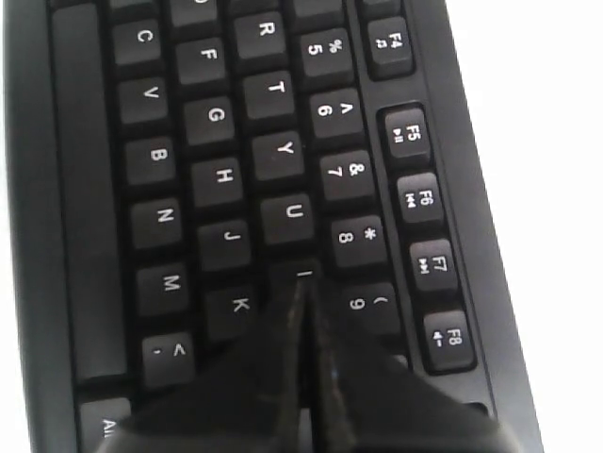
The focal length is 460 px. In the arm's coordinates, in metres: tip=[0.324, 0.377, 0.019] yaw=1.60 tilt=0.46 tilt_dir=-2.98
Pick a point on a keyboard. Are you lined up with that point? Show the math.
Keyboard: pixel (212, 153)
Spot straight below the gripper: (308, 332)
Error right in the picture ≈ -0.029 m
Error up in the picture ≈ 0.052 m
Picture right, in the arm's axes = (cos(yaw), sin(yaw)) = (cos(1.60), sin(1.60)) = (-0.029, 1.000)
Picture up, in the arm's axes = (-sin(yaw), cos(yaw)) = (-1.000, -0.029)
Move = error right × picture right + error up × picture up = -0.029 × (-0.029, 1.000) + 0.052 × (-1.000, -0.029) = (-0.051, -0.031) m
Target = tip + move = (0.324, 0.377) + (-0.051, -0.031) = (0.273, 0.346) m
Length of the move = √((-0.051)² + (-0.031)²) = 0.060 m
Lined up (within 0.02 m)? 0.060 ≥ 0.02, so no
